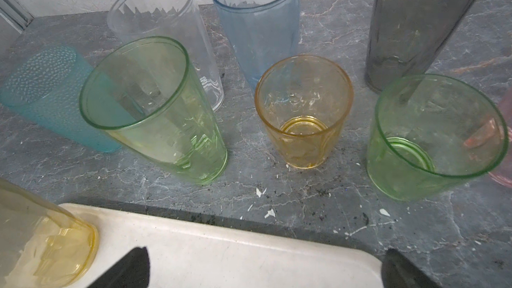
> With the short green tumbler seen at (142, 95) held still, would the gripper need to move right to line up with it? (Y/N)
N.
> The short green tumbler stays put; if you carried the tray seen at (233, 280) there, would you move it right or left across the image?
left
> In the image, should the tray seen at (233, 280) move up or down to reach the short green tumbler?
up
